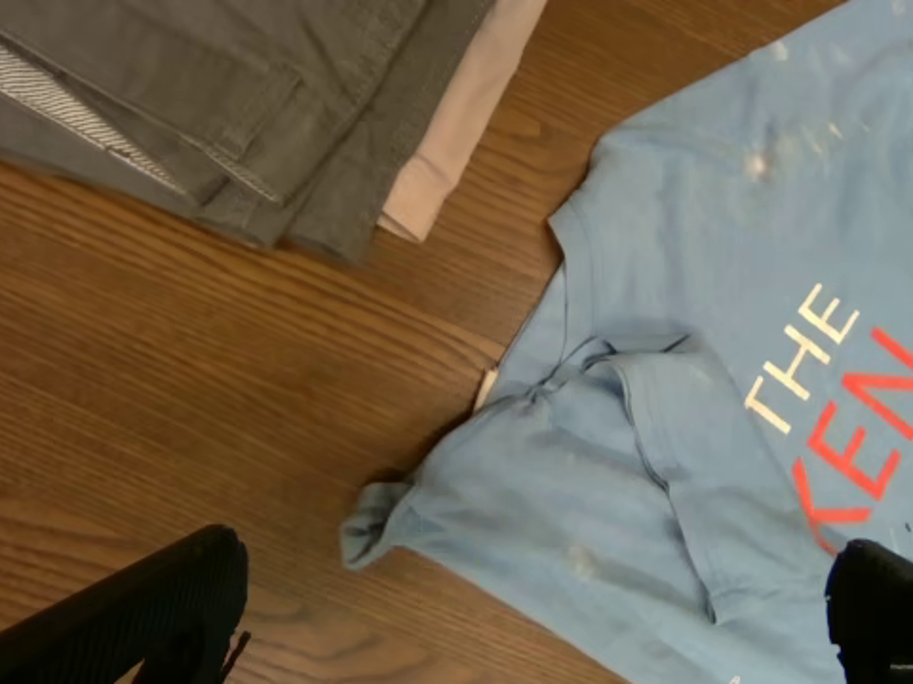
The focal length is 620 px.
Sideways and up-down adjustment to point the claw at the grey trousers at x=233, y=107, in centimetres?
Left 12.5 cm, then up 4.9 cm.
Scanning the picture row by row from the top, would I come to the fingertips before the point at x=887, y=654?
Yes.
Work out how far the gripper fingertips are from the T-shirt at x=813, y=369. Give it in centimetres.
30.8 cm.
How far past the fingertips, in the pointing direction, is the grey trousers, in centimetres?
19.3 cm.
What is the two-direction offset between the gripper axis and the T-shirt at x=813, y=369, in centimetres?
Right 15.8 cm, then down 9.9 cm.
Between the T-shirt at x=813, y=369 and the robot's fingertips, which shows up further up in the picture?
The T-shirt at x=813, y=369.
